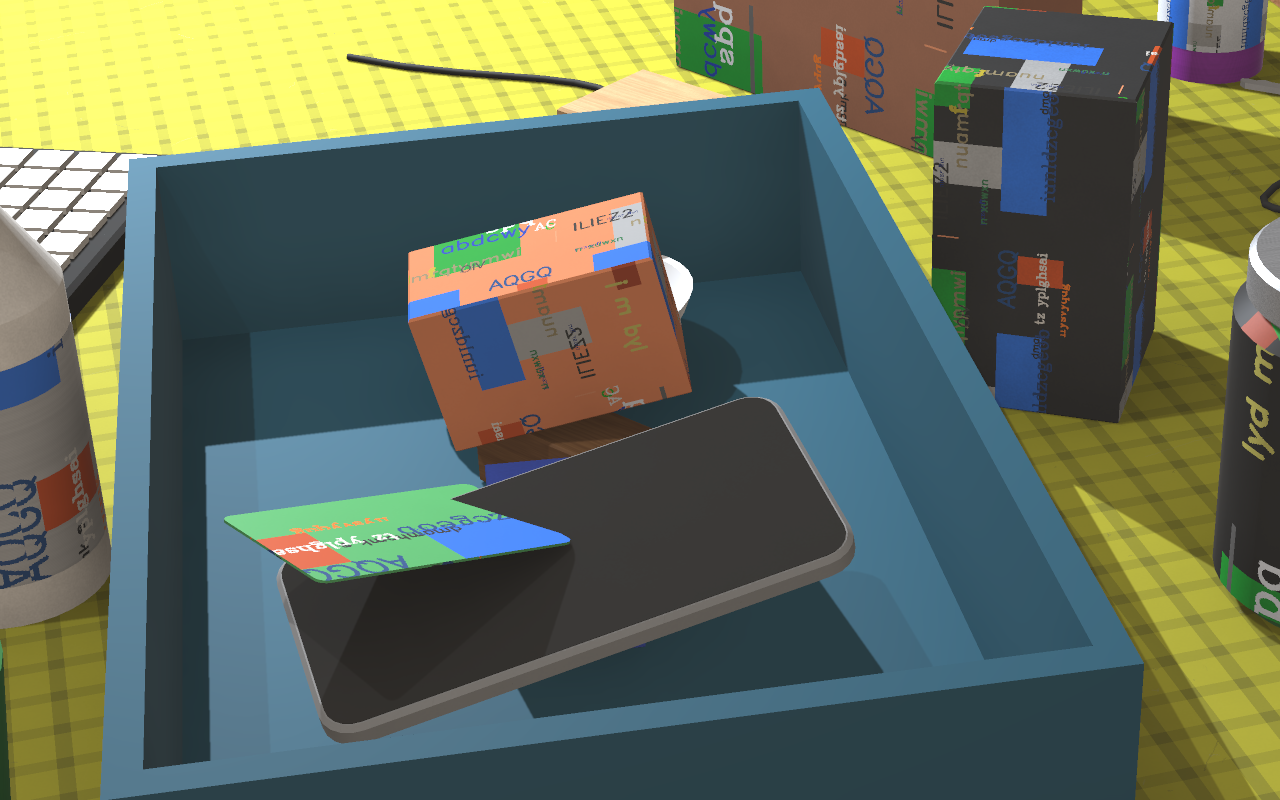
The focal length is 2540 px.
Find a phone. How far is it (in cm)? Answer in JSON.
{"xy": [587, 598], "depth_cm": 71.8}
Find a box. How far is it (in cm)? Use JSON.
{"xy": [547, 322], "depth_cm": 80.8}
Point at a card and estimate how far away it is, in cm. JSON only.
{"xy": [389, 534], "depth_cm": 72.2}
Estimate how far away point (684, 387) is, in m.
0.826
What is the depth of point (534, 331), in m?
0.809
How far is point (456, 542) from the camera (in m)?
0.722
